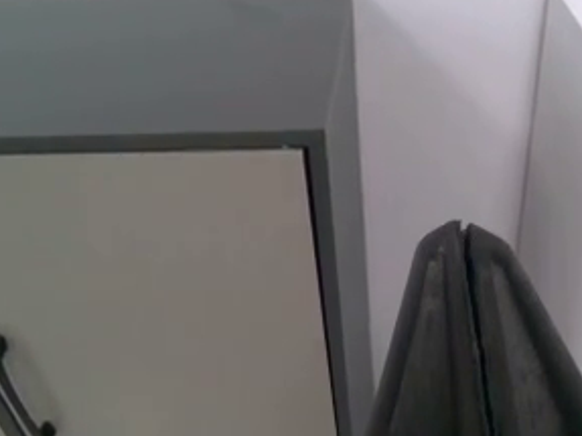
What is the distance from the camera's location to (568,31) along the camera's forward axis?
1.575ft

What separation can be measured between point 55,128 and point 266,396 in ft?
0.702

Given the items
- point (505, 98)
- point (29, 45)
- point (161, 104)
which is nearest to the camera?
point (161, 104)

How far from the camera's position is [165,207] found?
388 mm

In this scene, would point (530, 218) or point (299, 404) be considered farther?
point (530, 218)

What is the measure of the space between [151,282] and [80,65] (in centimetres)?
14.4

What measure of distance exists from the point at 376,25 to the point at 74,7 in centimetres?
23.4

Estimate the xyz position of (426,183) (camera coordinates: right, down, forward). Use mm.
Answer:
(135, -34, 668)

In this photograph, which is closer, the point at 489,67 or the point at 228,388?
the point at 228,388

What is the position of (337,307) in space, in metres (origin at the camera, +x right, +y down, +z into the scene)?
(0.028, 0.054, 0.407)

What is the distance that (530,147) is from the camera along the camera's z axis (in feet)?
2.046

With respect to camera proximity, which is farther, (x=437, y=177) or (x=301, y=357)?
(x=437, y=177)

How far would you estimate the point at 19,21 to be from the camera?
1.787ft

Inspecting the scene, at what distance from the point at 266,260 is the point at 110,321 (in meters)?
0.116

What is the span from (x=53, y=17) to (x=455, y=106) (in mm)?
330

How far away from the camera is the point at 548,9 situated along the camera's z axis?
0.548 meters

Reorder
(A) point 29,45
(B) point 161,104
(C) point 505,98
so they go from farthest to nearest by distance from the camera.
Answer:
(C) point 505,98 → (A) point 29,45 → (B) point 161,104

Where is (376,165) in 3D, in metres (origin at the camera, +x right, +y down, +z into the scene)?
(0.084, -0.051, 0.666)

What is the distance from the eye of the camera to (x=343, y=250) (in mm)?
432

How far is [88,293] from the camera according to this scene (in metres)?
0.433

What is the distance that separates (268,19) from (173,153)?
180 mm

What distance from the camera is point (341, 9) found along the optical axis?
0.515 metres

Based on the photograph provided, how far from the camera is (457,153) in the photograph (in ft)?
2.117
